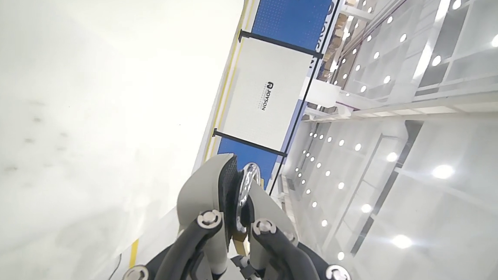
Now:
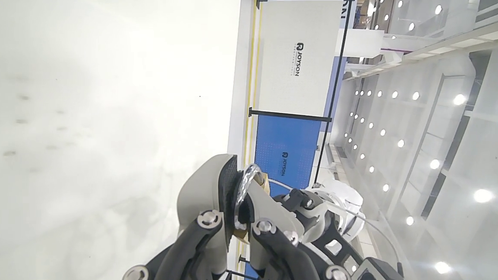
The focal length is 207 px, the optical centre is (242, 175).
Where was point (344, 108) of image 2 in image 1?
[298, 145]
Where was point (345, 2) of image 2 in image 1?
[314, 57]
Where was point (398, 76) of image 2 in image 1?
[347, 127]
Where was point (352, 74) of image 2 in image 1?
[309, 117]
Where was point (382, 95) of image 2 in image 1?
[331, 140]
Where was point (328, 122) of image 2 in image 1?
[283, 157]
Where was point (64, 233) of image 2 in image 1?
[34, 244]
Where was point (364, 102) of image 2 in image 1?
[315, 143]
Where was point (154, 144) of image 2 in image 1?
[133, 165]
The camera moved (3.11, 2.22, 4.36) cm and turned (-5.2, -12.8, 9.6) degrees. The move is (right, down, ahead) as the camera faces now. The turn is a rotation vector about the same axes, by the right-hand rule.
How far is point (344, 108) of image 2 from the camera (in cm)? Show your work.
Match in image 1: (298, 145)
Lens distortion: small
Without the rotation = (298, 145) rotated by (5.2, 12.8, -9.6) degrees = (345, 108)
Shift in x = 345 − 344 = 1 px, too small to triangulate
Depth by eye ≈ 1005.0 cm
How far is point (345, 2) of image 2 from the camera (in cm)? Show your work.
Match in image 1: (314, 57)
Lens distortion: too large to triangulate
Depth by eye ≈ 226.8 cm
